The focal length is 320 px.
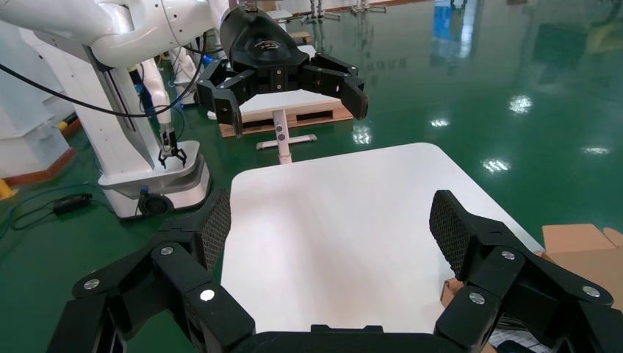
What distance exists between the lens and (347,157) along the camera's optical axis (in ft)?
2.99

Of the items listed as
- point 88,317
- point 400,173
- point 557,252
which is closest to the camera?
point 88,317

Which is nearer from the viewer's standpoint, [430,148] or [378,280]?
[378,280]

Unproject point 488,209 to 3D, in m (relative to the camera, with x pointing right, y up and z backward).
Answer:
(0.374, -0.063, -0.684)

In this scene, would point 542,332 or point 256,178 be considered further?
point 256,178

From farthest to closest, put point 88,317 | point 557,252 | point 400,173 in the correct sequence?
1. point 400,173
2. point 557,252
3. point 88,317

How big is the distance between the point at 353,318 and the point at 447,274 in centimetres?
18.7

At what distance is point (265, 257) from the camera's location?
1.989 ft

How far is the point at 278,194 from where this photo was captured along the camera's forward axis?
77.6 cm

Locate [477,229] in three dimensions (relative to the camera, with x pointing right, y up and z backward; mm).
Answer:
(60, -18, -116)

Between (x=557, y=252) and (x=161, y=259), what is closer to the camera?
(x=161, y=259)

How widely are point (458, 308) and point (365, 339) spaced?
0.088 feet

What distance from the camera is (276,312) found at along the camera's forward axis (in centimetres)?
50.5

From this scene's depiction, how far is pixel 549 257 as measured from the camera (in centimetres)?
48.4

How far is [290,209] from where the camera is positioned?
727mm

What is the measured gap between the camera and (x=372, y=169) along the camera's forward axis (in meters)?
0.86

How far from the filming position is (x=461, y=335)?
7.0cm

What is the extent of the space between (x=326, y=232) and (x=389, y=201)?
175 mm

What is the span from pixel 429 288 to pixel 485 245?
47.5 cm

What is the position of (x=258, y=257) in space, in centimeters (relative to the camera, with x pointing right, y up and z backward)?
(-10.3, -14.6, -60.7)

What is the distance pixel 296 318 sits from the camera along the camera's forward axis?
498mm

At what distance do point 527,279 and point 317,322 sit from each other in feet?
1.44

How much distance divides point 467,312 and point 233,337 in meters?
0.06
